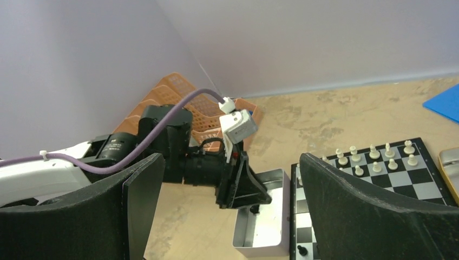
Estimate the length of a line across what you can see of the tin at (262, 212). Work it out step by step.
Physical size ≈ 12.8 cm
Opposite edges: (237, 212), (290, 213)
Size in pixels = √((290 - 237)² + (213 - 212)²) = 53 px
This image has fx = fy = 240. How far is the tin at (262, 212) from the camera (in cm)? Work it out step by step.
Depth = focal length × physical size / size in pixels = 240 × 12.8 / 53 = 58.0 cm
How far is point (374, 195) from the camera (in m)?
0.08
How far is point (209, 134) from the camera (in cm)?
82.7
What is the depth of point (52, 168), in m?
0.32
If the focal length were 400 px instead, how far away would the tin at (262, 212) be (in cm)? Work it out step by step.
Depth = focal length × physical size / size in pixels = 400 × 12.8 / 53 = 96.6 cm
